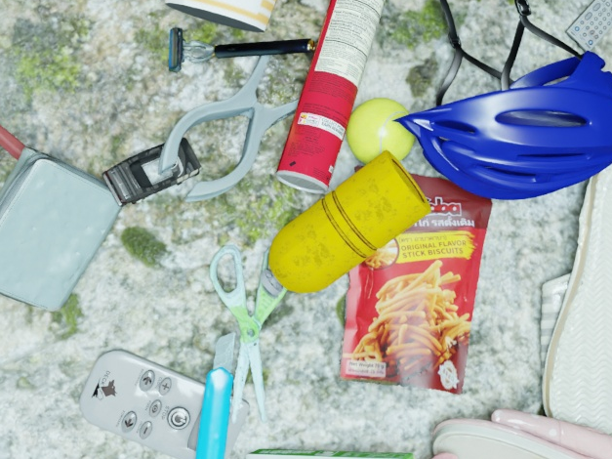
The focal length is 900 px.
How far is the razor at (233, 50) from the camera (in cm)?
84.0
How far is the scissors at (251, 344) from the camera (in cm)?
85.1
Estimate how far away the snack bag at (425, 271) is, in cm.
86.6
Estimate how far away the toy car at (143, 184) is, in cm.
82.4
